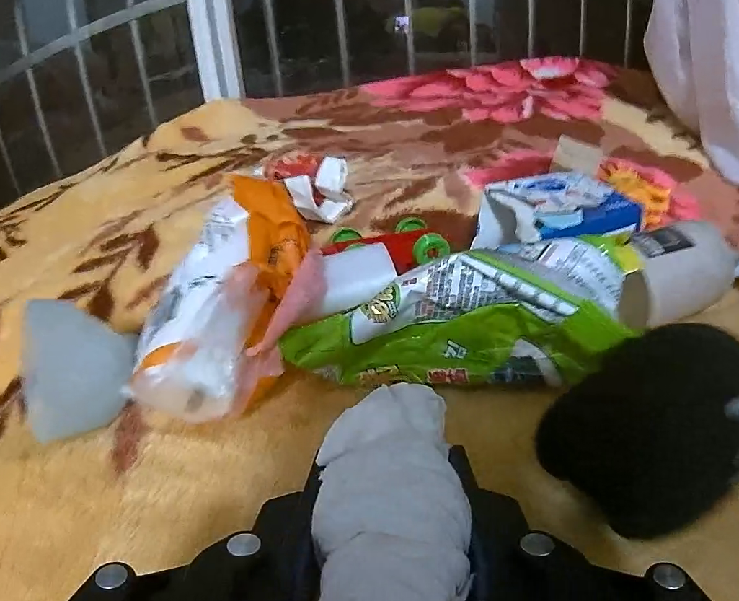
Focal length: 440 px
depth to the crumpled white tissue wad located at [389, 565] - 2.3in
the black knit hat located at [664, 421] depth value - 2.9in
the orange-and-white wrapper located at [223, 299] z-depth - 5.9in
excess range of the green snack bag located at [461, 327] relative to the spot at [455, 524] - 3.1in
